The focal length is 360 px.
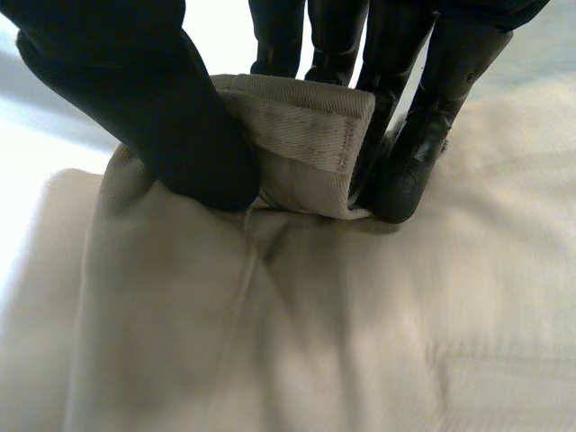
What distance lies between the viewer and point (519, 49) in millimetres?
616

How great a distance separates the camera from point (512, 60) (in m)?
0.620

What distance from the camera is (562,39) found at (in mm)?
570

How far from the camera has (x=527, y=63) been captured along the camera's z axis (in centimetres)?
60.1
